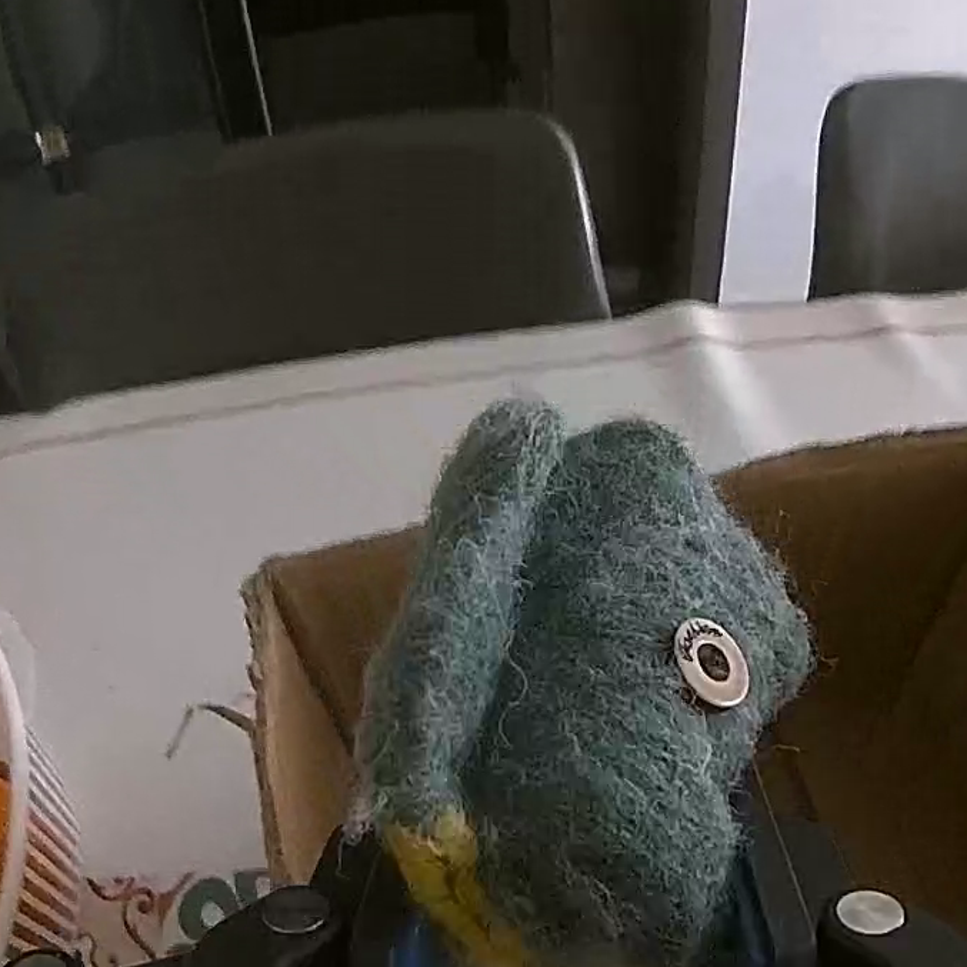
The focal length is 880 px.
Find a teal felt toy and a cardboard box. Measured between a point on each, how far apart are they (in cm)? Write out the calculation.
Teal felt toy: at (593, 649), depth: about 9.2 cm
Cardboard box: at (912, 596), depth: about 30.1 cm
Offset in the image plane: about 11.9 cm
Depth offset = 30.1 - 9.2 = 20.9 cm
Distance = sqrt(offset in the image plane^2 + depth offset^2) = sqrt(11.9^2 + 20.9^2) = 24.1 cm
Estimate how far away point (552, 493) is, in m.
0.108
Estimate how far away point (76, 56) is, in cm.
106.0
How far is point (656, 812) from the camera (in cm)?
8.2
